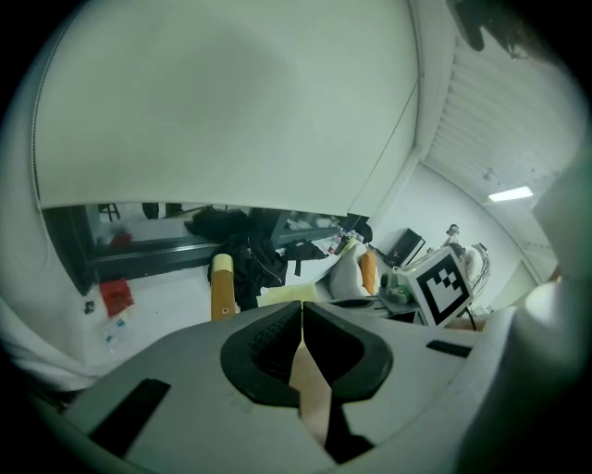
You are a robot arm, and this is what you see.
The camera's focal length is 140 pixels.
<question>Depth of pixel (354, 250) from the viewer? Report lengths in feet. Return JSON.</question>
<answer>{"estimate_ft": 4.2}</answer>
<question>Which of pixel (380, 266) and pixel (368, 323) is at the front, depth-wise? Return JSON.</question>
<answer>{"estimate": "pixel (368, 323)"}</answer>
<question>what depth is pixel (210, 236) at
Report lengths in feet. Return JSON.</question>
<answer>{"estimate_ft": 2.2}</answer>
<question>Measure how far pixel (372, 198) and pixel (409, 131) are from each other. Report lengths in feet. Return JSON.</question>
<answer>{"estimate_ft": 3.7}</answer>
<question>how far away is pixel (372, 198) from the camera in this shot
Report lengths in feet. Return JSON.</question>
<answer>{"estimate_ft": 5.8}</answer>
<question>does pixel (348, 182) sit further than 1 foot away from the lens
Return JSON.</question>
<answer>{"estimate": true}</answer>
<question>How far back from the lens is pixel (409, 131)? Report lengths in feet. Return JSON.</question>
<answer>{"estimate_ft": 4.4}</answer>
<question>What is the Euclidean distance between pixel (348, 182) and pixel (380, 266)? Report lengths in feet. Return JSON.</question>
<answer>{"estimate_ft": 8.7}</answer>
